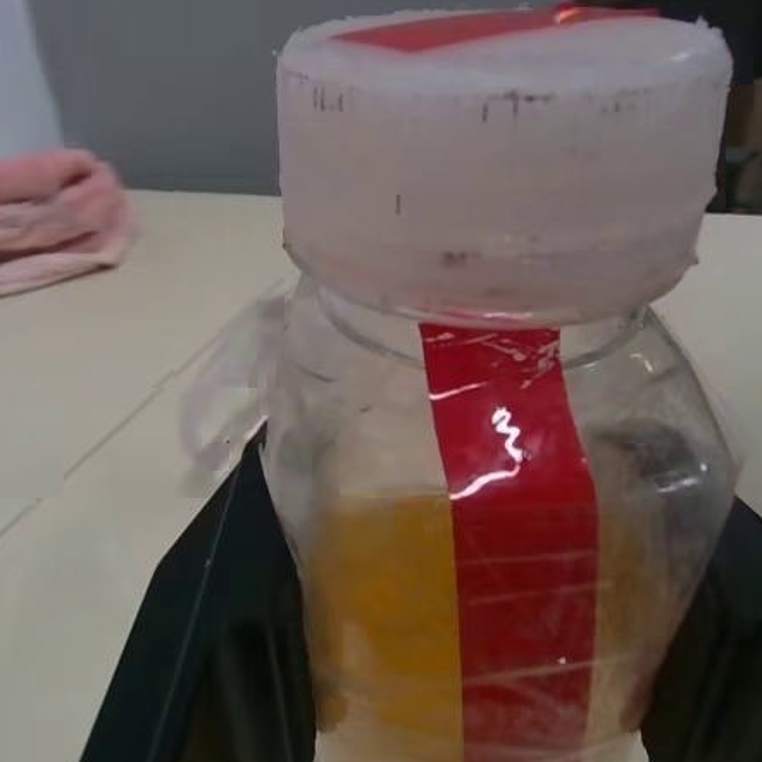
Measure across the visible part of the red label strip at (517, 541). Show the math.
Actual span ≈ 1.2 cm
Edge pixels: (454, 548), (597, 533)
Span in the image = √((597 − 454)² + (548 − 533)²) = 144 px
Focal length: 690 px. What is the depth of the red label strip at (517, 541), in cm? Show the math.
Depth = focal length × actual span ÷ span in the image = 690 × 1.2 ÷ 144 = 5.8 cm
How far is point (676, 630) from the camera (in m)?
0.065
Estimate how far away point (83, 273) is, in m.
0.517
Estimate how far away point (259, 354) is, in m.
0.389
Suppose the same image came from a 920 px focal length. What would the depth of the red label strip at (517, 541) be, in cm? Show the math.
Depth = focal length × actual span ÷ span in the image = 920 × 1.2 ÷ 144 = 7.7 cm
